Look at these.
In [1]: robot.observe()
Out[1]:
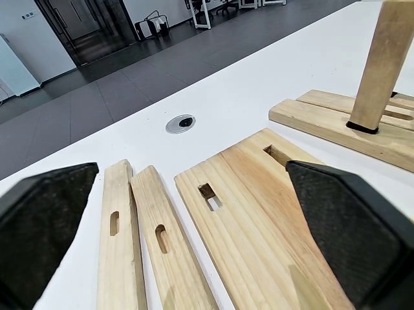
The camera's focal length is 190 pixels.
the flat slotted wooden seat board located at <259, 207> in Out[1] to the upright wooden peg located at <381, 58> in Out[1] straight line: 18.0 cm
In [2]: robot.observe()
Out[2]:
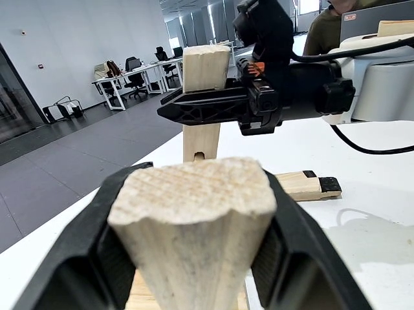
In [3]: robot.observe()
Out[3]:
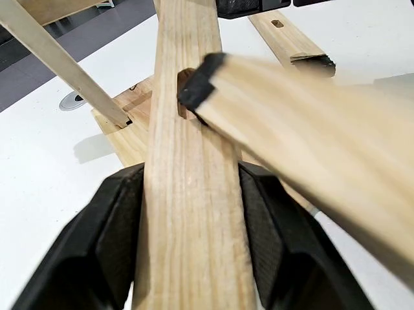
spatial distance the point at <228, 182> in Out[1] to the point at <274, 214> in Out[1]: 6.1 cm
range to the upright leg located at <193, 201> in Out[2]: 5.9 cm
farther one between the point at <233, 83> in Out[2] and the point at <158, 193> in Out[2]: The point at <233, 83> in Out[2]
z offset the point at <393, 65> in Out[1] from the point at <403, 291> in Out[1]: 13.3 cm
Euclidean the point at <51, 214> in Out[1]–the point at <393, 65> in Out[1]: 26.9 cm
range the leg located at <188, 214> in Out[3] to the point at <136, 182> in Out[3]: 2.4 cm
